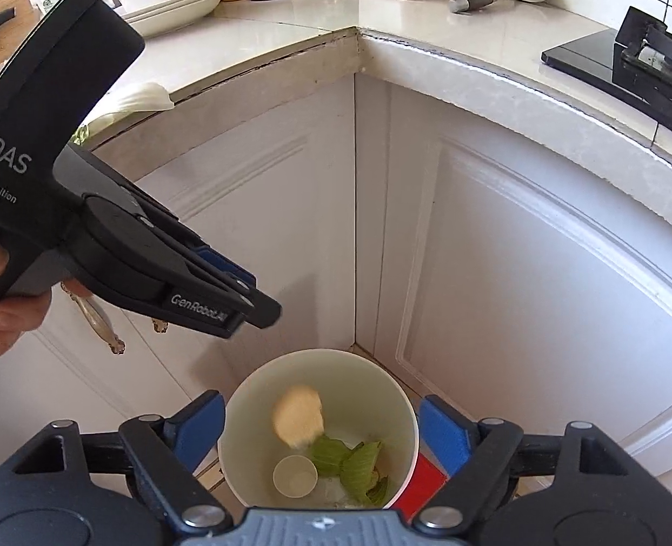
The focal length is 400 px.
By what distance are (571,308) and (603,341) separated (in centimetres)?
5.7

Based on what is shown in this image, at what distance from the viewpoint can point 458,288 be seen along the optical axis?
0.566 meters

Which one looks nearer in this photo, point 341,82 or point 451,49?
point 451,49

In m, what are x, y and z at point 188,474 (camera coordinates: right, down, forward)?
(-0.027, 0.037, 0.064)

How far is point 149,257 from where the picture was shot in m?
0.122

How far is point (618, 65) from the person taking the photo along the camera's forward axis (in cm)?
30.8

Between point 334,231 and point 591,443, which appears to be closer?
point 591,443

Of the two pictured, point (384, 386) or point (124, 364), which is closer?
point (124, 364)

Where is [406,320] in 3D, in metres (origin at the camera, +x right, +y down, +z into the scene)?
(0.130, 0.086, 0.726)

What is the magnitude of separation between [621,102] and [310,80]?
28.5 centimetres

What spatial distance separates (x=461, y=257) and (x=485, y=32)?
0.959 ft

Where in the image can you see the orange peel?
(298,417)

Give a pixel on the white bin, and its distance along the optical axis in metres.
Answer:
(394, 395), 0.493 metres

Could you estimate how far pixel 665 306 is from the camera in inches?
11.96

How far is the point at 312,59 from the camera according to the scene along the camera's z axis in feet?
1.122

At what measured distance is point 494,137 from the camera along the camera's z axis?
0.374 metres

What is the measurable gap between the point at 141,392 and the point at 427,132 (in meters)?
0.495

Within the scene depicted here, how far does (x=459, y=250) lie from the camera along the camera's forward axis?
520mm

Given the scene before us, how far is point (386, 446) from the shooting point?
23.49 inches
